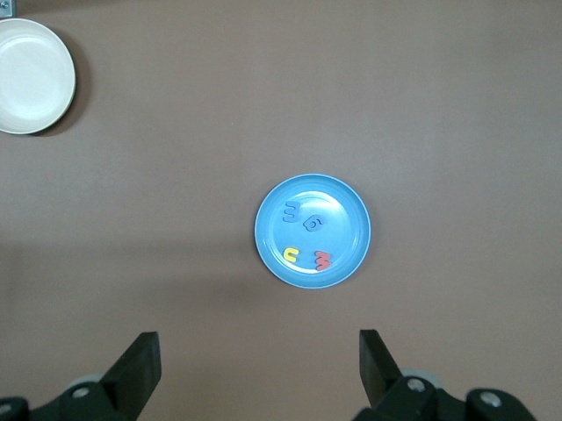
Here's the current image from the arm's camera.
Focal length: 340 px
Prompt: At what distance from the camera does the point at 407,111 appear in mm?
Response: About 587 mm.

Prompt: At what distance from the camera does the point at 93,319 appear in mm?
Response: About 628 mm.

Prompt: At what distance from the camera does the point at 505,26 appear in mm?
Response: About 573 mm.

Prompt: At what distance from the camera does the point at 374,377 appear in mm?
Response: About 125 mm.

Prompt: At what distance from the camera does the point at 241,231 appear in mm?
Response: About 609 mm.

Prompt: At what distance from the camera does the point at 357,134 appear in mm?
Response: About 593 mm.

Prompt: Camera-to-point at 176,86 range in mm?
Response: About 603 mm.

